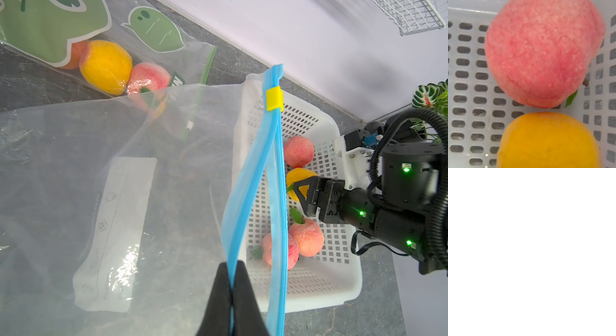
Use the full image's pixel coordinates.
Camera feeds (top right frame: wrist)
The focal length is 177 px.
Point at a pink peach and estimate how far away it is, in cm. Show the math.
Position in the image: (544, 45)
Edge pixels: (502, 8), (585, 76)
Span in pixels = √((585 - 502)² + (76 - 8)²) = 107 px
Real span ≈ 5.7 cm
Depth = focal length · real span / span in pixels = 177 · 5.7 / 107 = 9.4 cm
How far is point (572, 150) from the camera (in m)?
0.093
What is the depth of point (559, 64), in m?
0.091
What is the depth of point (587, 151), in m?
0.095
